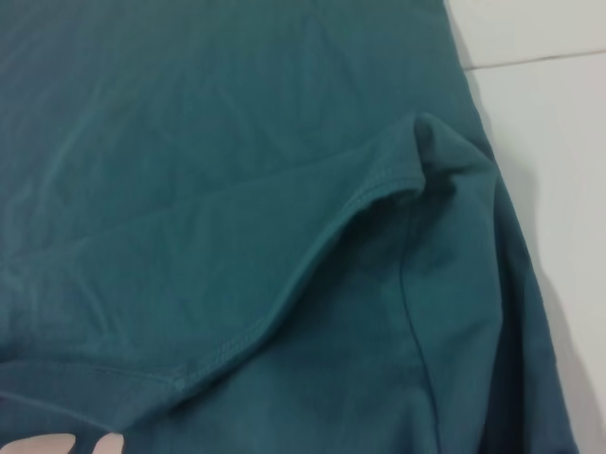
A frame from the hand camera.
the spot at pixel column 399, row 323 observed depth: 0.235 m
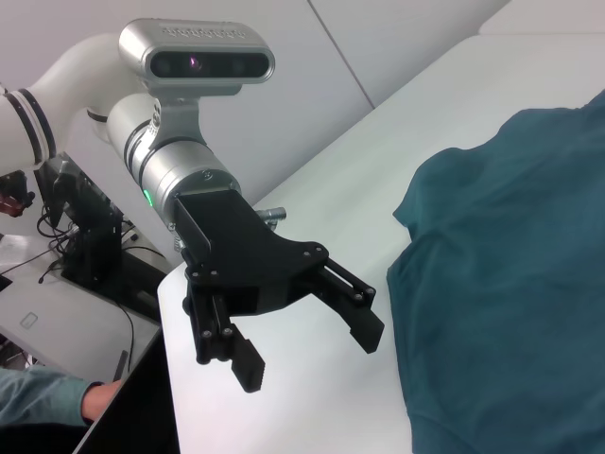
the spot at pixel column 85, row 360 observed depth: 1.548 m
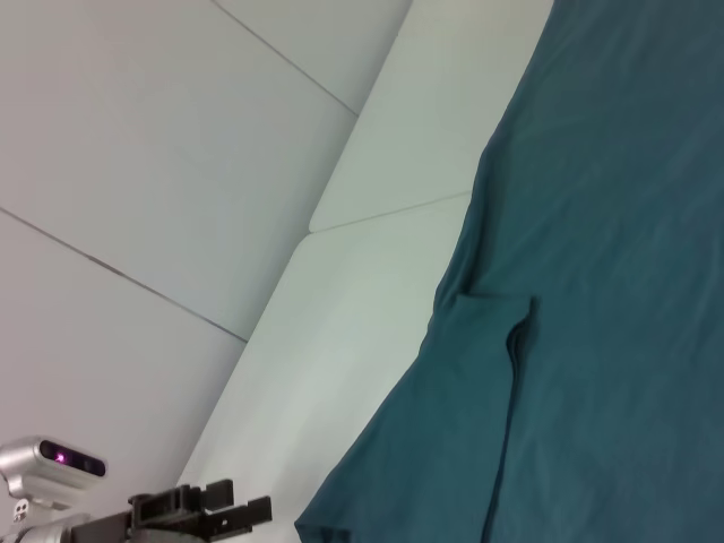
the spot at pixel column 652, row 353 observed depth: 0.398 m
